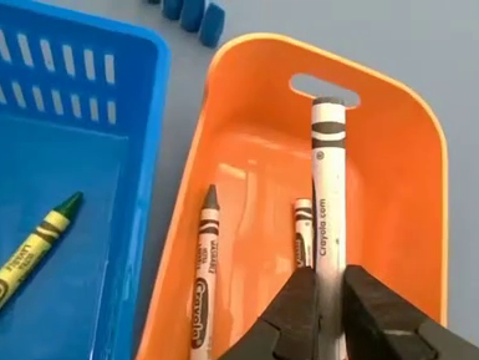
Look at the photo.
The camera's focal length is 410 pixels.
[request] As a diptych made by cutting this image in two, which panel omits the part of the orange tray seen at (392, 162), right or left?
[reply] left
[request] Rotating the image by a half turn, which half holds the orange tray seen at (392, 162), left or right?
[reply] left
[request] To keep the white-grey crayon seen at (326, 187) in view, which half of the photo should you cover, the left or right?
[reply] left
